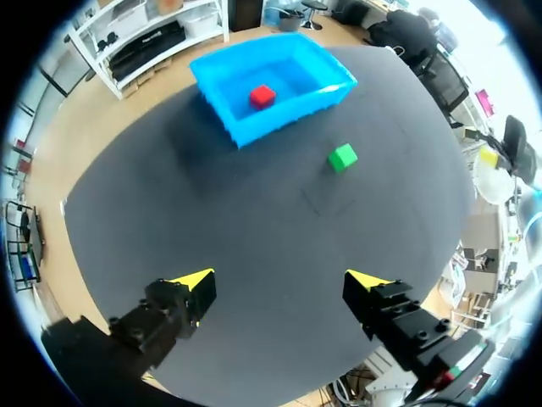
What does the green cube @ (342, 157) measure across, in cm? It's about 3.3 cm across.
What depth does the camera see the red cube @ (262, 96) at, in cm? Close to 23.3 cm.
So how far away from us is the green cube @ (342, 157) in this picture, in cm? 24.5 cm or so.
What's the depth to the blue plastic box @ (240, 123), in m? Roughly 0.185 m.
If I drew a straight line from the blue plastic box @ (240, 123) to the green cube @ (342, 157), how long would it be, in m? Roughly 0.153 m.
